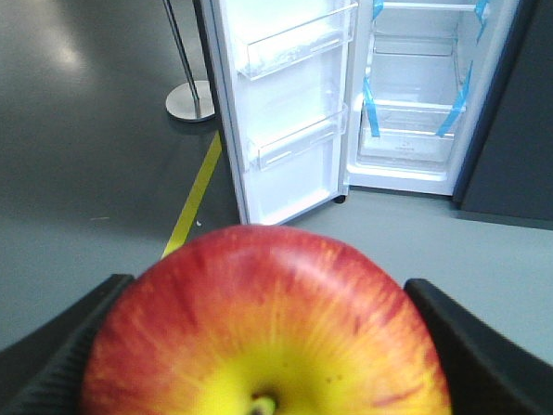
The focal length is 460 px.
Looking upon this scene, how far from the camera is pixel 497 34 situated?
110.7 centimetres

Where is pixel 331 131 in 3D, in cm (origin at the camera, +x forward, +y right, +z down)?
(123.5, 14.9, -20.6)

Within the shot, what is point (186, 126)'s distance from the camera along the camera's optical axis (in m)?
1.910

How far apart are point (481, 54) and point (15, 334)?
1520mm

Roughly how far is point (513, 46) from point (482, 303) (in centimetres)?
68.5

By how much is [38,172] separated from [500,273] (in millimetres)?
1680

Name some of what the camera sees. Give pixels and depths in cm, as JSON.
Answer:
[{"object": "apple", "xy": [267, 341], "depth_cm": 8.4}]

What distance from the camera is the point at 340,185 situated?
4.941 feet

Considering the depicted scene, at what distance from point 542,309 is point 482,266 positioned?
0.186 metres

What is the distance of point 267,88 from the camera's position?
1.060 m

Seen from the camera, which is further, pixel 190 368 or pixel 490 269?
pixel 490 269

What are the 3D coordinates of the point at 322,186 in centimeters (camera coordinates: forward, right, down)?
(146.1, 14.7, -6.8)

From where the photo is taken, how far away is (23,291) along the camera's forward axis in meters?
1.445

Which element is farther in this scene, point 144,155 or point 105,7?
point 105,7

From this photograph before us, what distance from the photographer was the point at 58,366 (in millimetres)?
76

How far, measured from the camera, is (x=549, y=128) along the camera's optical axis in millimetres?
1180

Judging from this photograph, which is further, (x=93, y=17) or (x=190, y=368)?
(x=93, y=17)

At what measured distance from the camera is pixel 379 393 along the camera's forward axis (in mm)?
81
